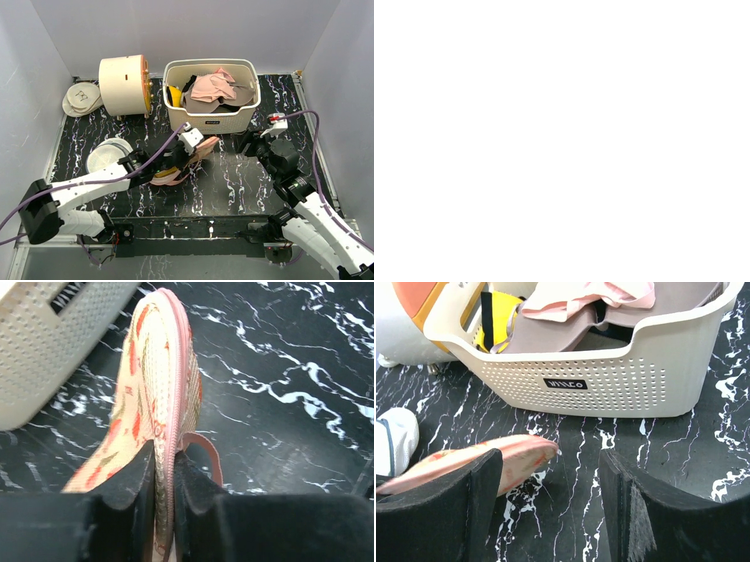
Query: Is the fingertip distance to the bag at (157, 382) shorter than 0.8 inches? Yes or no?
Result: no
